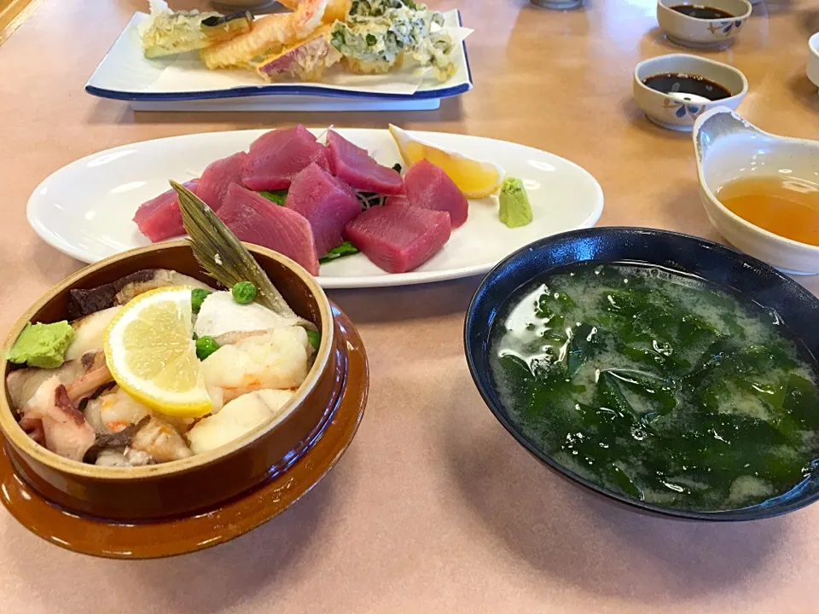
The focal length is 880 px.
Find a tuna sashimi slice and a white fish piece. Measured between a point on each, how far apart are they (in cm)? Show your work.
Tuna sashimi slice: at (399, 235), depth ≈ 45.4 cm
White fish piece: at (259, 363), depth ≈ 34.8 cm
Gap in the image plane ≈ 8.0 cm
Depth gap = 45.4 − 34.8 = 10.6 cm
Total distance = √(gap in the image plane² + depth gap²) = √(8.0² + 10.6²) = 13.3 cm
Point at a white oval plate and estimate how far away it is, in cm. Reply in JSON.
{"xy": [147, 171], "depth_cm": 51.9}
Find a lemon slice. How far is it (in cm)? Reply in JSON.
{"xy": [159, 352], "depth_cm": 34.3}
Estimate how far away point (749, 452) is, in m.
0.344
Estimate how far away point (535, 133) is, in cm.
60.0
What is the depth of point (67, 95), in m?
0.629
